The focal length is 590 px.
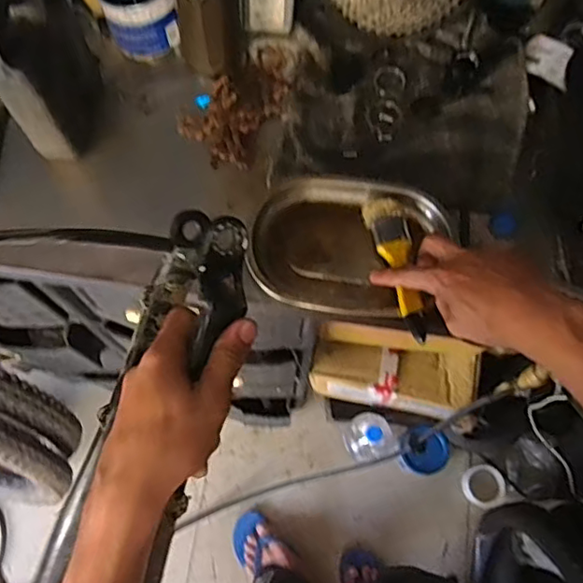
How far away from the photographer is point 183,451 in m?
0.354

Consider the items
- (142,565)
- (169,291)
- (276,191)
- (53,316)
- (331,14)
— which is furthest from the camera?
(53,316)

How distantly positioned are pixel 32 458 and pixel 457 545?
919 mm

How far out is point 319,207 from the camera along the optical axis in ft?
2.166

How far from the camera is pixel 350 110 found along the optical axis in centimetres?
70.8

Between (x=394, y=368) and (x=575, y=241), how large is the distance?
0.444 meters

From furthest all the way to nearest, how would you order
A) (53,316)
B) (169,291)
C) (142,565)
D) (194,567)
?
(194,567) > (53,316) > (169,291) > (142,565)

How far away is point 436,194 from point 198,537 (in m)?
1.008

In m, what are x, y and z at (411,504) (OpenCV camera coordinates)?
(0.273, 0.489, 1.383)

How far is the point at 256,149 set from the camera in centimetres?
69.2

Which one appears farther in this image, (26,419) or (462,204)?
(26,419)

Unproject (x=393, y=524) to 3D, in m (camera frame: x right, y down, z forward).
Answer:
(0.230, 0.532, 1.369)

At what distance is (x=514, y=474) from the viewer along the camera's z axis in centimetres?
135.6

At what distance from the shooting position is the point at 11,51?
0.544 m

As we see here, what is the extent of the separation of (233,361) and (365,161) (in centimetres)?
37.6

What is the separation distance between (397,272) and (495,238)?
15.9 centimetres

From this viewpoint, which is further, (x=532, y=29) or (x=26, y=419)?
(x=26, y=419)

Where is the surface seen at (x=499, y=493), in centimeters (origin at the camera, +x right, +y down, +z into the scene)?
(46.0, 45.1, 135.3)

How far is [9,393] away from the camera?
920 mm

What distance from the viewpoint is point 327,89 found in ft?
2.343

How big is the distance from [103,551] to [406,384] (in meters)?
0.762

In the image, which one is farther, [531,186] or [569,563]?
[569,563]

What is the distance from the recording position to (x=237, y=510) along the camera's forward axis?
4.452ft
